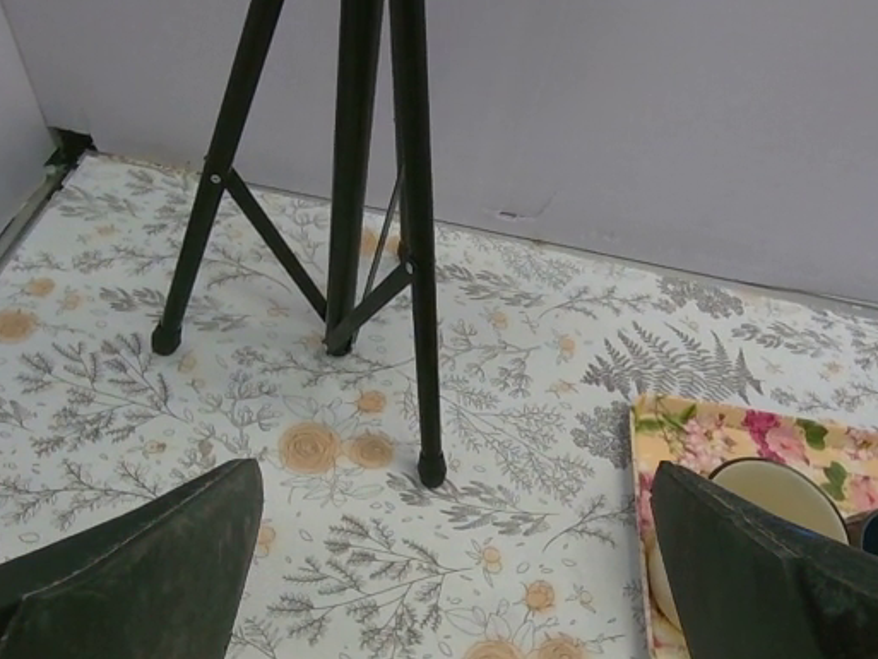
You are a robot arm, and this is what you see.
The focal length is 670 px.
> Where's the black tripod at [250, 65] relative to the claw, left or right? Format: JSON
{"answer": "left"}
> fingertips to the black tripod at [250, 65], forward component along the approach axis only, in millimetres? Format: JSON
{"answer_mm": 232}
